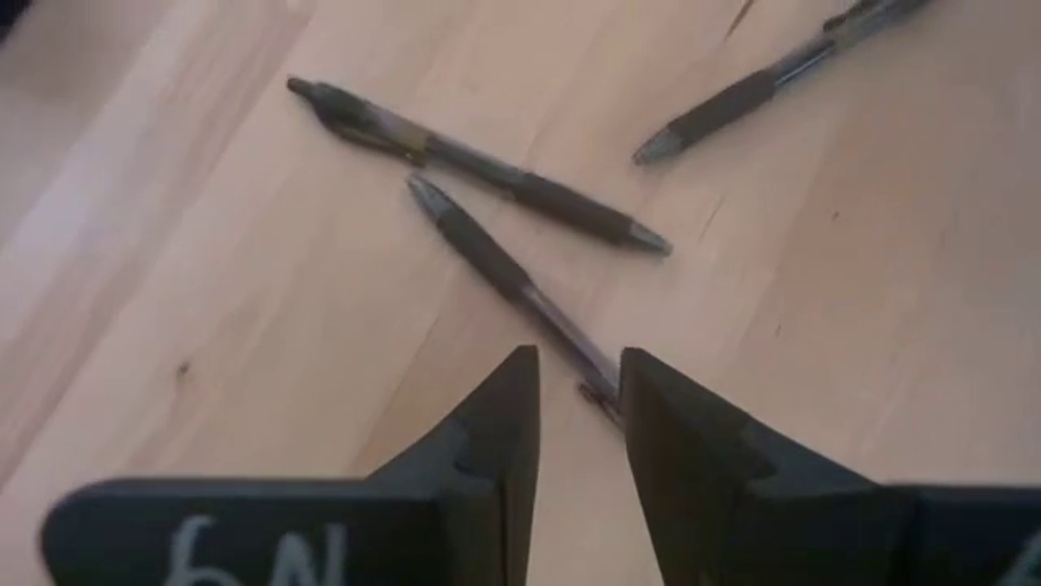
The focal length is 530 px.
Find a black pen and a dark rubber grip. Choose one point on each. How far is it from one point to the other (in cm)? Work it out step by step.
Black pen: at (363, 122), depth ≈ 18.1 cm
Dark rubber grip: at (550, 197), depth ≈ 17.9 cm
Gap across the image ≈ 6.9 cm
Depth gap = 18.1 - 17.9 = 0.2 cm
Total distance = √(gap across the image² + depth gap²) = √(6.9² + 0.2²) = 6.9 cm
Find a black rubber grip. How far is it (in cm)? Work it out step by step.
Location: (750, 91)
Edge pixels: (679, 134), (773, 79)
Span in the image = √((773 - 679)² + (134 - 79)²) = 109 px
True span ≈ 4.0 cm
Distance from the camera = focal length × true span / span in the image = 530 × 4.0 / 109 = 19.4 cm
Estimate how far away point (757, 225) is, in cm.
18.4
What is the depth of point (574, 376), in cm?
17.5
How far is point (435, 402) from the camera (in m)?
0.173
